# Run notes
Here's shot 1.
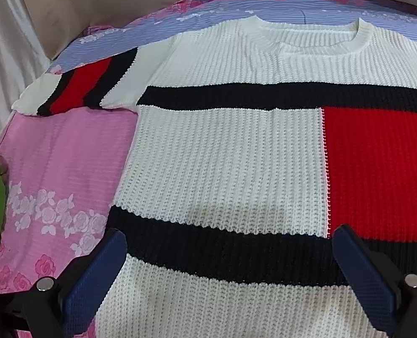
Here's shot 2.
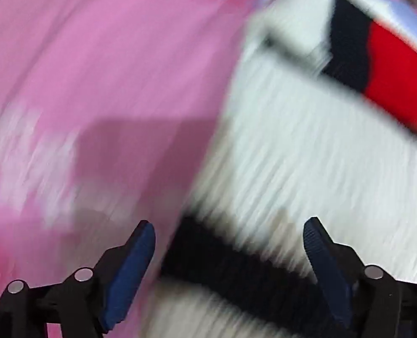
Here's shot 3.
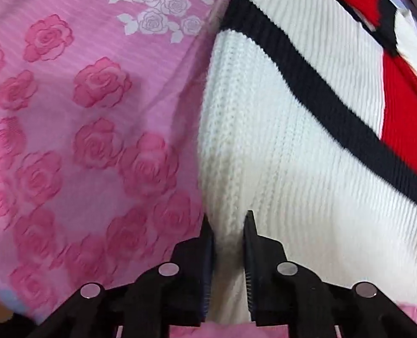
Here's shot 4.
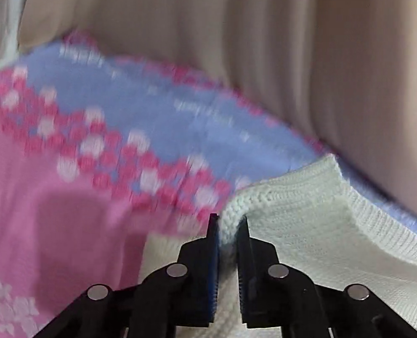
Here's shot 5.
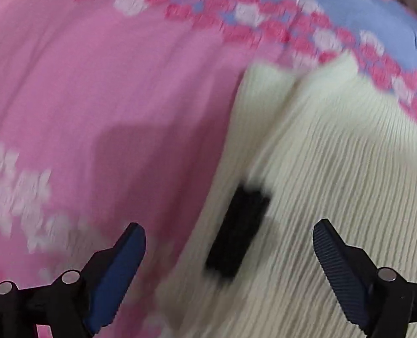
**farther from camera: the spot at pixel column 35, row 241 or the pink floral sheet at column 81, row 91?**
Farther: the pink floral sheet at column 81, row 91

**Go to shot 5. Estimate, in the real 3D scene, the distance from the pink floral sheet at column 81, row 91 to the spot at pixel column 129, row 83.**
Straight line: 1.5 inches.

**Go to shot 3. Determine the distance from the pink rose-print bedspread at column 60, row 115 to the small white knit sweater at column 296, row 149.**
Roughly 6.3 inches.

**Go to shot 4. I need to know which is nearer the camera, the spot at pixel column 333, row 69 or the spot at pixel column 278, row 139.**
The spot at pixel column 333, row 69 is closer to the camera.

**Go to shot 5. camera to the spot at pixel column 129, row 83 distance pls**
About 7.2 inches from the camera.

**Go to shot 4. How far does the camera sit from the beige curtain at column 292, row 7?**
I'd estimate 14.2 inches.

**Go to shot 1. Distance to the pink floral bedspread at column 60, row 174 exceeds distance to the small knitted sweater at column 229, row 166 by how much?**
2.5 inches farther.

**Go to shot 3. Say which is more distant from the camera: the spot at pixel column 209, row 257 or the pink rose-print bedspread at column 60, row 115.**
The farther one is the pink rose-print bedspread at column 60, row 115.

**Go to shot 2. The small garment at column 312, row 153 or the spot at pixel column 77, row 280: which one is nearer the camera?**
The spot at pixel column 77, row 280.

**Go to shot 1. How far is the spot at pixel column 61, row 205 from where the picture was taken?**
Somewhere near 12.0 inches.

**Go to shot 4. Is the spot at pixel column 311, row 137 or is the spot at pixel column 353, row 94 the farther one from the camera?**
The farther one is the spot at pixel column 311, row 137.

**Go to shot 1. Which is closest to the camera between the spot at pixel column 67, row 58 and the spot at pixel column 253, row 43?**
the spot at pixel column 253, row 43

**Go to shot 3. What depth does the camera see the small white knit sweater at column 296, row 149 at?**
Close to 7.0 inches.

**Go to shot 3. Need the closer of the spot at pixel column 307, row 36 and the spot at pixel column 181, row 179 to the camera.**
The spot at pixel column 181, row 179, by the look of it.

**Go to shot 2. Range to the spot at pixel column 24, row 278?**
It's 4.8 inches away.

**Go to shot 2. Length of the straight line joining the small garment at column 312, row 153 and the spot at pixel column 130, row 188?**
It's about 4.7 inches.

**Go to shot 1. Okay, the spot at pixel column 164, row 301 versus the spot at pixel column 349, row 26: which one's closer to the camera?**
The spot at pixel column 164, row 301 is nearer the lens.

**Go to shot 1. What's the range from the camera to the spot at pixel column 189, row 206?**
Depth: 10.2 inches.

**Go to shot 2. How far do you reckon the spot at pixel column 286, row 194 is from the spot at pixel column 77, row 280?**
Somewhere around 4.8 inches.

